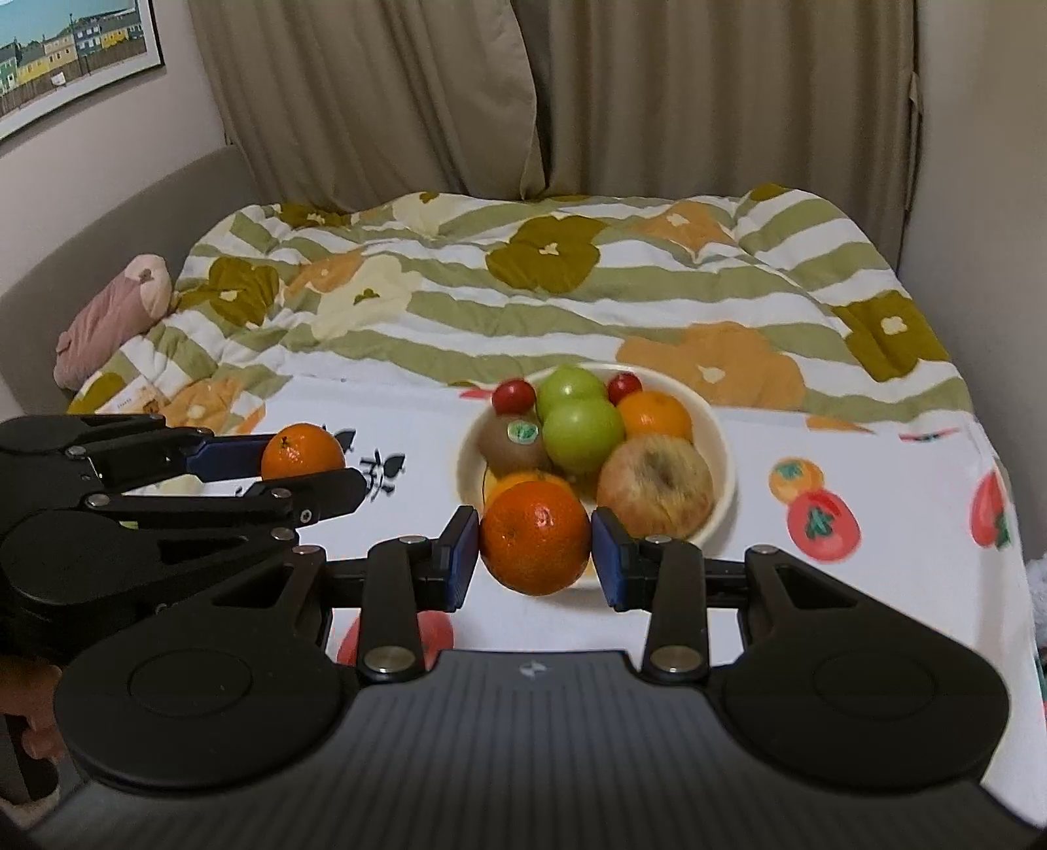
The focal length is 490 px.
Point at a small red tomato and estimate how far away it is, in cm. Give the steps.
Pixel: (514, 397)
Endpoints: (491, 396), (536, 396)
Apparent size = 536 - 491 = 45 px
Physical size ~ 3.4 cm
Distance from the camera = focal length * physical size / apparent size = 490 * 3.4 / 45 = 37.0 cm
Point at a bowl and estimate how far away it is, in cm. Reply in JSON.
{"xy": [710, 441], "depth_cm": 34.0}
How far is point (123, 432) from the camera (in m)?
0.144
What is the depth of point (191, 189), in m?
1.148
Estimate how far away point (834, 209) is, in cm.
85.7
